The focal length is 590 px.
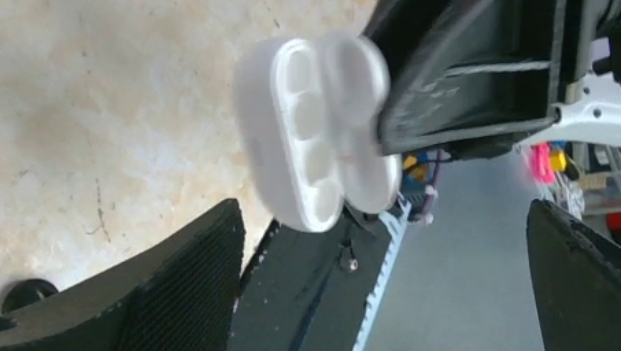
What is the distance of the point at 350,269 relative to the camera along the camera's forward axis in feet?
1.51

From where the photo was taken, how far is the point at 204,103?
1.226ft

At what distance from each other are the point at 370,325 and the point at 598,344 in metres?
0.39

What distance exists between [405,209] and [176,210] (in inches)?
10.03

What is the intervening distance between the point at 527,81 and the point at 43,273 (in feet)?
0.75

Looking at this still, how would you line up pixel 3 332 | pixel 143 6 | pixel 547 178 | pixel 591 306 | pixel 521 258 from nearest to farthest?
pixel 3 332, pixel 591 306, pixel 143 6, pixel 521 258, pixel 547 178

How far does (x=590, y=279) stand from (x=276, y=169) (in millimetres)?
114

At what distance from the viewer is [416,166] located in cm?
56.3

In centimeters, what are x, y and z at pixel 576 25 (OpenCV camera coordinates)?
(10.3, -5.8, 21.6)

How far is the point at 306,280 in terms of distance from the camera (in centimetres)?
42.4

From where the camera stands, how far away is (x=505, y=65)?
0.682ft

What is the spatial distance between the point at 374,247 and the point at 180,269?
0.40 m

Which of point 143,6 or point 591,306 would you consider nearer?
point 591,306

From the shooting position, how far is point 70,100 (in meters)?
0.30

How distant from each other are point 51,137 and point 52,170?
16 millimetres

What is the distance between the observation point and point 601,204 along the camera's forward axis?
3.417ft

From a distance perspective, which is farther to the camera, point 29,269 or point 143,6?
point 143,6

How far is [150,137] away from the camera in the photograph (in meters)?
0.34

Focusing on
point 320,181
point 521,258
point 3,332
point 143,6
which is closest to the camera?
point 3,332

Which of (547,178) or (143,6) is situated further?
(547,178)

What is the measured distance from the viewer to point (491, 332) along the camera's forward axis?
660mm

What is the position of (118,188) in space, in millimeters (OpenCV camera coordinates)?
(-98, 6, 321)

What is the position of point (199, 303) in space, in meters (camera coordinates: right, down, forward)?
(-0.020, 0.024, 0.115)
